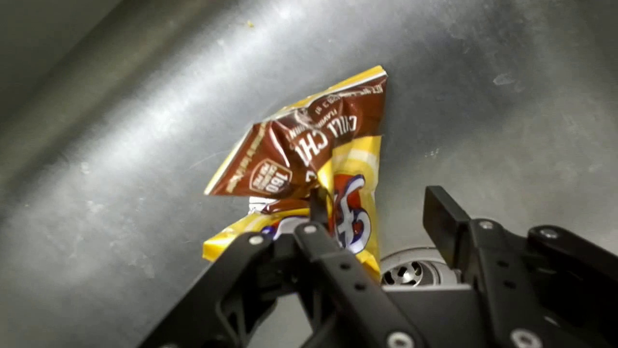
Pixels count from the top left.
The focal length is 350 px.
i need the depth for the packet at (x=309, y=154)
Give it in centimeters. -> 17.0
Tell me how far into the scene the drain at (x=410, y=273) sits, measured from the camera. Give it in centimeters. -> 27.7
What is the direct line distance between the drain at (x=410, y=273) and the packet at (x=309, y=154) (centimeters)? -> 16.0
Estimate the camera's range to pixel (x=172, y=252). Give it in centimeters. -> 24.6
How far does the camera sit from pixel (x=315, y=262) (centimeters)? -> 9.9
